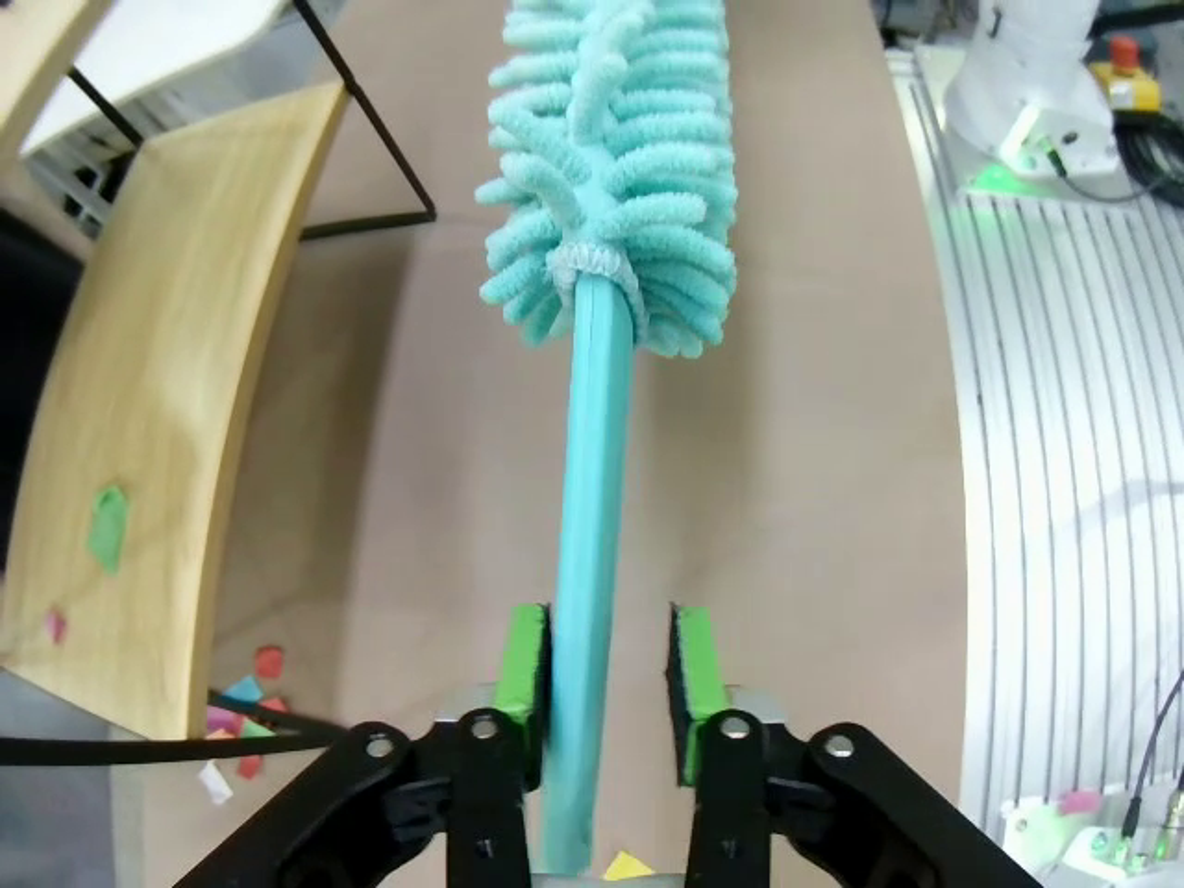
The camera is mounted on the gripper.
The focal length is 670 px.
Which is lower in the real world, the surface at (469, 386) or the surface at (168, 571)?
The surface at (469, 386) is lower.
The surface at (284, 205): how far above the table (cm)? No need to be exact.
It's 16 cm up.
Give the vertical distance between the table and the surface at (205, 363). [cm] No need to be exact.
It's 16 cm up.
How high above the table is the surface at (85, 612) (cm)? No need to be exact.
It's 16 cm up.
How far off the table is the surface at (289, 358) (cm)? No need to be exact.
Its height is 0 cm.
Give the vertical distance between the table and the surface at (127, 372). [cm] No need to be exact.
It's 16 cm up.
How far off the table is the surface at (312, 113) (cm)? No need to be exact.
Its height is 16 cm.
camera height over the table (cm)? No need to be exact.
It's 40 cm up.
